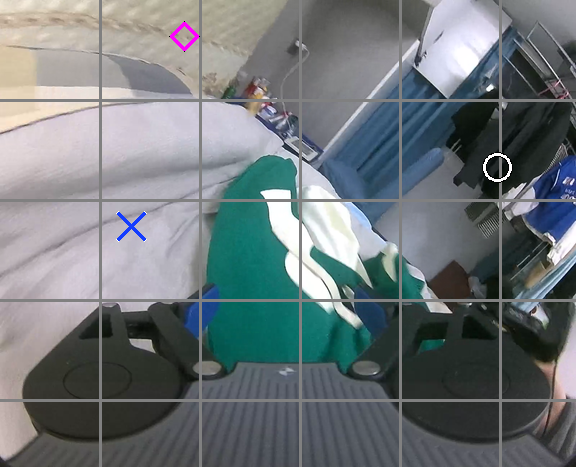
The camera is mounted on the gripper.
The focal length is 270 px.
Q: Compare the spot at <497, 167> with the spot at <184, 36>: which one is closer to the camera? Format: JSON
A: {"value": "spot at <184, 36>"}
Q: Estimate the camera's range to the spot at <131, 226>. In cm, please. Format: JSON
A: {"value_cm": 29.9}
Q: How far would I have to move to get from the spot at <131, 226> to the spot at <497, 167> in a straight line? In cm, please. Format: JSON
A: {"value_cm": 145.9}
